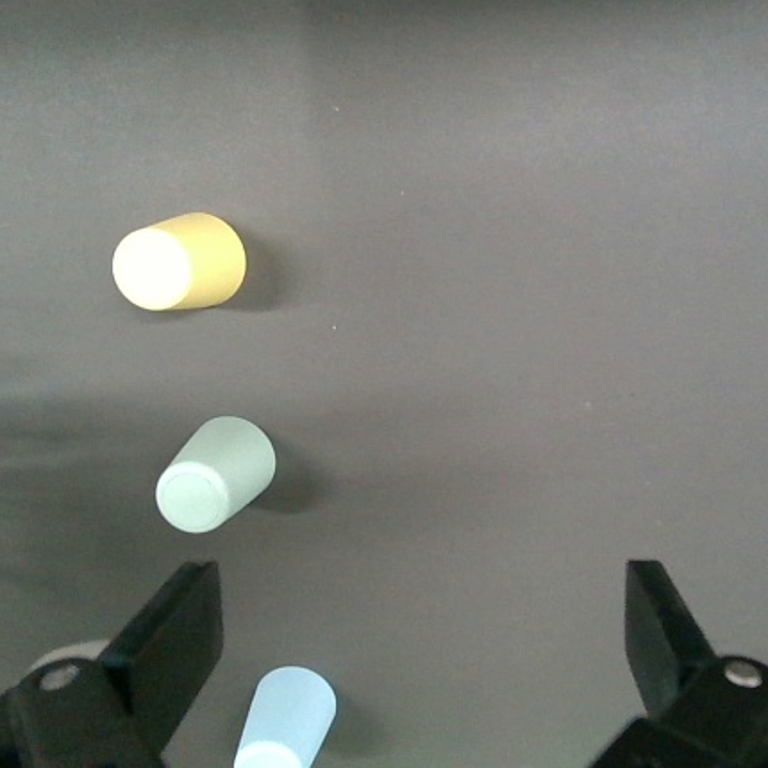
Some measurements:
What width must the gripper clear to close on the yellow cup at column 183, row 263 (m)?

About 0.066 m across.

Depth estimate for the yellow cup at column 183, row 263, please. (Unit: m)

Maybe 0.476 m.

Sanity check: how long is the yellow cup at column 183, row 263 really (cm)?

close to 10.0 cm

